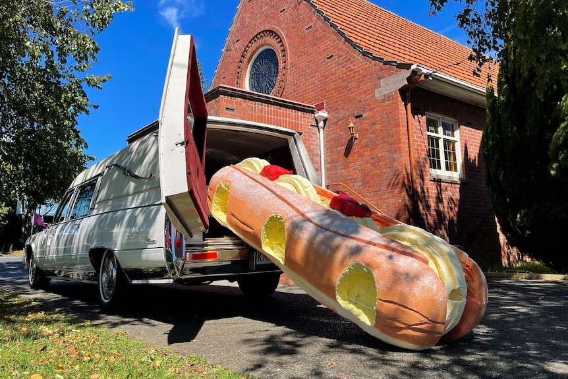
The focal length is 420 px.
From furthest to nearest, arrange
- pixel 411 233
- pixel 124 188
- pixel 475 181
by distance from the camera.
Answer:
1. pixel 475 181
2. pixel 124 188
3. pixel 411 233

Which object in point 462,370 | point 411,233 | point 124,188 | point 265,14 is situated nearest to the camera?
point 462,370

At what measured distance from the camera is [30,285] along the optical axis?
9125 millimetres

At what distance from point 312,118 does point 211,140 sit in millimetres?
4920

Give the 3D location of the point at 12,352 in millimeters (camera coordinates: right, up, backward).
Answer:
(-2270, -1368, -3545)

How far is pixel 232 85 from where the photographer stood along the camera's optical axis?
15.3m

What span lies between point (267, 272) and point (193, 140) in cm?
201

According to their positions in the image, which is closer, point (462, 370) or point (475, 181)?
point (462, 370)

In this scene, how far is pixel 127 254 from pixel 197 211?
1.73 meters

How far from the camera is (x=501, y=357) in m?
3.42

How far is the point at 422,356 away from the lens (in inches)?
138

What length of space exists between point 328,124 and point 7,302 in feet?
25.9

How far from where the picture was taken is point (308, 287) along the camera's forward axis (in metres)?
4.11

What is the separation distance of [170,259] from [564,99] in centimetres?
757

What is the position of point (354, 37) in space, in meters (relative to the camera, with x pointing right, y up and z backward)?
(1.86, 3.97, -11.10)

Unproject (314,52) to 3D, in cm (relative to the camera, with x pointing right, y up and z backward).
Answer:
(87, 387, -1195)

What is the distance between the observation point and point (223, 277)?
496cm

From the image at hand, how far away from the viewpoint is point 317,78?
11.8 meters

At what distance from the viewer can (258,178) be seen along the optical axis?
16.4ft

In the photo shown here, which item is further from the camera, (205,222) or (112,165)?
(112,165)

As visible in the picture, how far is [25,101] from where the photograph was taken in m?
10.0

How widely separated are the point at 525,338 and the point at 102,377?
3.70 metres
